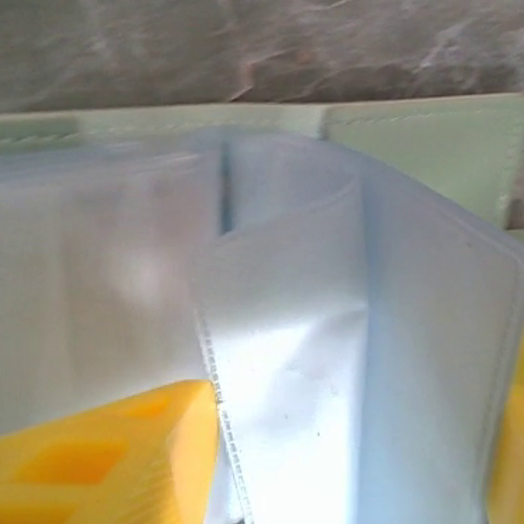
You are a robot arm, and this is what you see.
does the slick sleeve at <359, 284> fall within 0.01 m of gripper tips no
